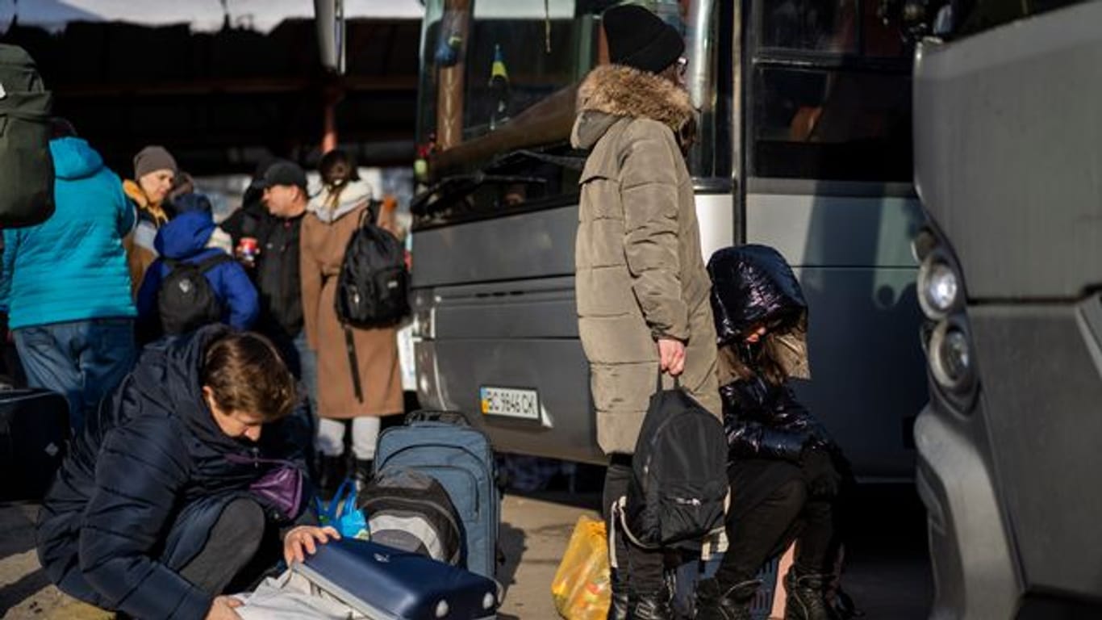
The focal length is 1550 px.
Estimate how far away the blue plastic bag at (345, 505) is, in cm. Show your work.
Opposite edges: (346, 477), (346, 537)
Actual size ≈ 18.3 cm
Size in the image = 537 - 477 = 60 px
Depth = focal length × actual size / size in the image = 1550 × 18.3 / 60 = 472.8 cm
